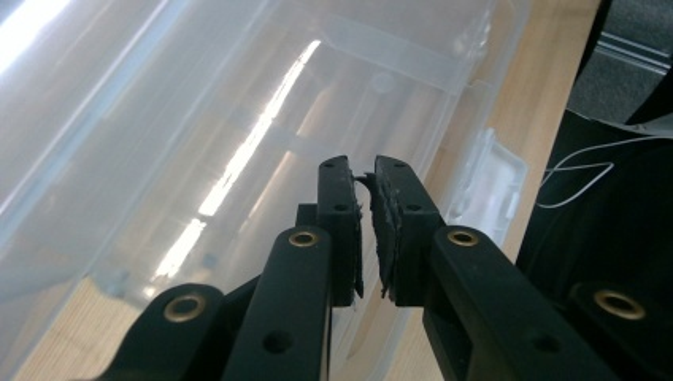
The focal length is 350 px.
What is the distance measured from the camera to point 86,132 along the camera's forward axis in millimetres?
336

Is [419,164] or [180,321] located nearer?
[180,321]

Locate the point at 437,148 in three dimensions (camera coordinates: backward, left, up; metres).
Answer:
(-0.318, -0.093, 0.039)

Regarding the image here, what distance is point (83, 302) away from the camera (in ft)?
0.955

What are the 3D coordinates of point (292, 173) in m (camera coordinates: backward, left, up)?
(-0.318, 0.040, 0.016)

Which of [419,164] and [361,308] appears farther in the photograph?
[419,164]

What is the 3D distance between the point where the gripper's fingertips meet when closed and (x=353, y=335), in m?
0.193

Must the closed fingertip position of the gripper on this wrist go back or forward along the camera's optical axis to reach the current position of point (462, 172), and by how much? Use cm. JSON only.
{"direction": "forward", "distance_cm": 10.1}

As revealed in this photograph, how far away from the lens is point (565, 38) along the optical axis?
0.362m

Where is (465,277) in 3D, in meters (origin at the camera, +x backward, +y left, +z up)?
(-0.062, -0.023, -0.016)

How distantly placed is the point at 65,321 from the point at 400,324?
279mm

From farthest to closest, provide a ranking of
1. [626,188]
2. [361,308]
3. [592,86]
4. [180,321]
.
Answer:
[592,86]
[626,188]
[361,308]
[180,321]

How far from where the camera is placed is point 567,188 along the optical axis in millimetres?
343

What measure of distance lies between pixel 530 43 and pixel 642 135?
0.463ft

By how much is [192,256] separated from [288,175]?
0.109 meters

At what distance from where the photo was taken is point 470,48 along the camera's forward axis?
35.6 centimetres

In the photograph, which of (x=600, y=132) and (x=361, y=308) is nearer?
(x=361, y=308)

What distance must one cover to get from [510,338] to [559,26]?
43.1 centimetres

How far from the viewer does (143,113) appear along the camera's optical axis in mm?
340

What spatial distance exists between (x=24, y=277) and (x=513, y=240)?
42.6cm

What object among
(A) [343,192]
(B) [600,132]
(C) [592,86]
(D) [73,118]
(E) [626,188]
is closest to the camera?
(A) [343,192]

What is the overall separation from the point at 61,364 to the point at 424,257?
33.6cm

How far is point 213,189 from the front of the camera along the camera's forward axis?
0.316 metres

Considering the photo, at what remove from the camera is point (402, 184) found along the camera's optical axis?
9.6 centimetres

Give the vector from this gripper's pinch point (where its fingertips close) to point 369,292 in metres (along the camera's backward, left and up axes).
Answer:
(-0.169, -0.017, -0.076)

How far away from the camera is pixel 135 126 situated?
0.336 metres

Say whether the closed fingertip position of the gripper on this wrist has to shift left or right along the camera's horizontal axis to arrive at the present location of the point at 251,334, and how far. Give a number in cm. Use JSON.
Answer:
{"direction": "left", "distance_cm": 2.2}
